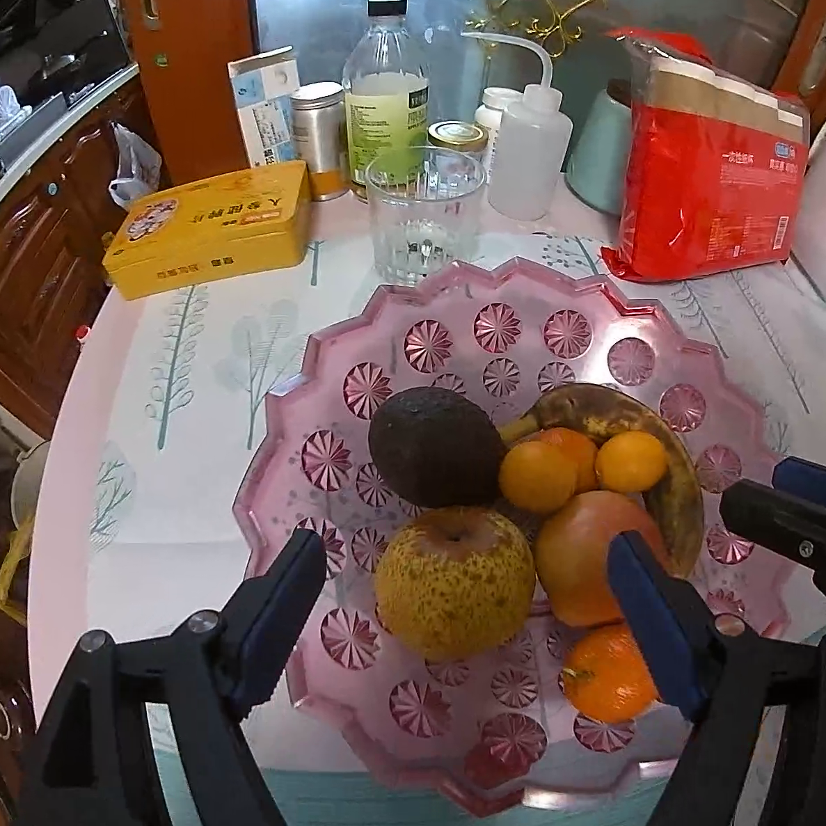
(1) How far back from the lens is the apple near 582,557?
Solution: I'd say 16.9 cm.
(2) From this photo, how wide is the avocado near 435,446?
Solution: Around 6.3 cm, I'd say.
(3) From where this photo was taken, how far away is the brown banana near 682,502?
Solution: The camera is 20.0 cm from the brown banana near 682,502.
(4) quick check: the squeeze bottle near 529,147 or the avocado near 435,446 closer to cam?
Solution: The avocado.
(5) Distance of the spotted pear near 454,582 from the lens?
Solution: It's about 15.3 cm away.
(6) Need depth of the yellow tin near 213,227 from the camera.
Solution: Close to 26.8 cm.
